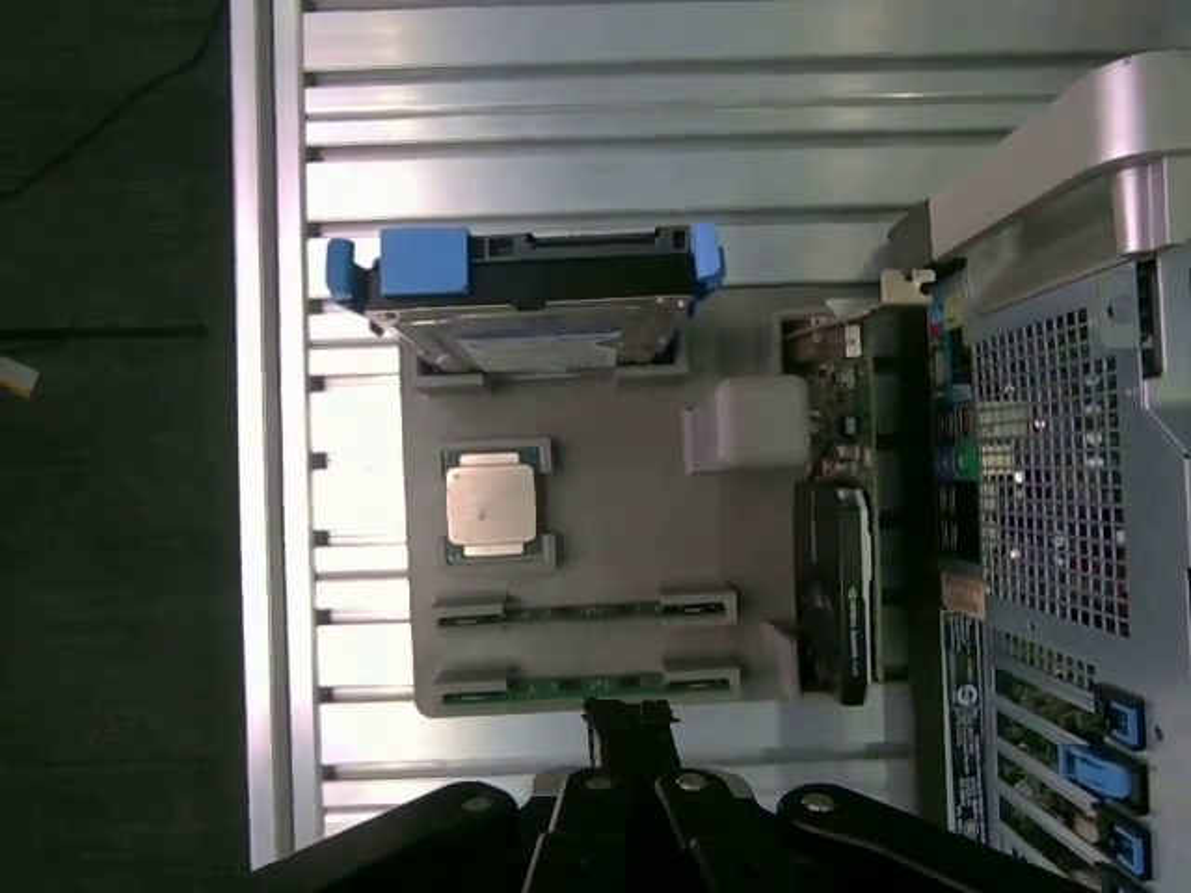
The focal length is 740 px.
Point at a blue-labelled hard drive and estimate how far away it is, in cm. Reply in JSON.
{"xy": [494, 306], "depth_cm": 22.2}
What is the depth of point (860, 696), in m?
0.299
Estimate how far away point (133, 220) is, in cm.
124.0
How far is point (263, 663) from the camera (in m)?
0.372
